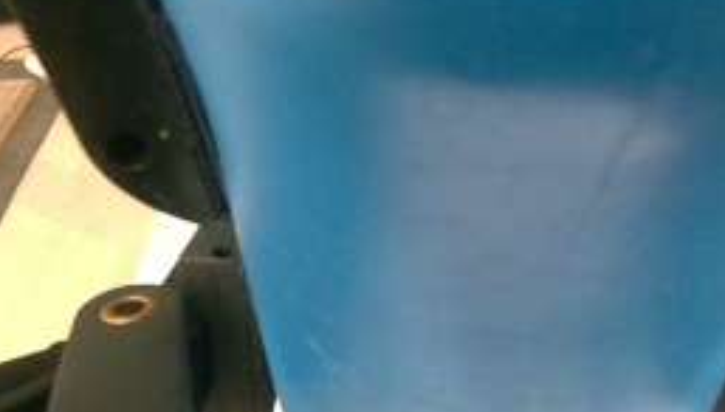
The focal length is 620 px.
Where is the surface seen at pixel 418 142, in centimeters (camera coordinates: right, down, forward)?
(0.4, -0.5, 4.3)

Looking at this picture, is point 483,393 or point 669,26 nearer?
point 669,26

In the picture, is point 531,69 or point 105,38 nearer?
point 531,69

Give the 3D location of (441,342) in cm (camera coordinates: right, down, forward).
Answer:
(0.8, 1.3, 5.9)

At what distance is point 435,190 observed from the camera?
0.046 metres

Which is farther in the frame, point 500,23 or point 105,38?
point 105,38

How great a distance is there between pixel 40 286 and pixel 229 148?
1.269 metres

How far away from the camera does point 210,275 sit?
3.31 inches

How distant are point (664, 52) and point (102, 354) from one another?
0.062m

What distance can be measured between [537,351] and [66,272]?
1270 mm

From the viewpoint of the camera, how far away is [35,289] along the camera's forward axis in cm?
116.4

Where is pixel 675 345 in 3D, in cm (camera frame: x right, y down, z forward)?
(3.1, 1.4, 6.0)

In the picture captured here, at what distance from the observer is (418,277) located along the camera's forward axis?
2.09 inches

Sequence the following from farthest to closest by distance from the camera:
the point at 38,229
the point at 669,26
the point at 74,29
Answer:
the point at 38,229 > the point at 74,29 > the point at 669,26

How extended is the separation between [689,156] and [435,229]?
0.019 metres

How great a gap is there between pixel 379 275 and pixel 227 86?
21 millimetres

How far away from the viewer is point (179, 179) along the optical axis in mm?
76

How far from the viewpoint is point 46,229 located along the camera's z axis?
1.261 m

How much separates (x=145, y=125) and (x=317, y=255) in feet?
0.093

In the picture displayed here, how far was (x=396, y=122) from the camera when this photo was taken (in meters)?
0.042

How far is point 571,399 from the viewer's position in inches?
2.53

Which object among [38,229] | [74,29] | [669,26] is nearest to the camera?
[669,26]

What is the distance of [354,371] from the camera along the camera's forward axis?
6.6 cm
